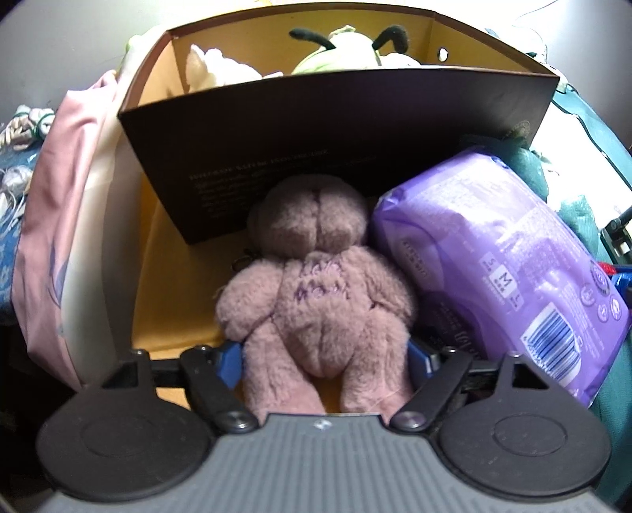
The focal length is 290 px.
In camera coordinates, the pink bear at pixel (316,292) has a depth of 12.2 cm.
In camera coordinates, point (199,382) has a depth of 7.4 cm.
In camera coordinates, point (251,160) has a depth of 14.2 cm.
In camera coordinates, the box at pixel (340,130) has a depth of 13.9 cm.
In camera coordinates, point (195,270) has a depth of 18.2 cm.
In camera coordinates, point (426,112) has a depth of 14.2 cm.
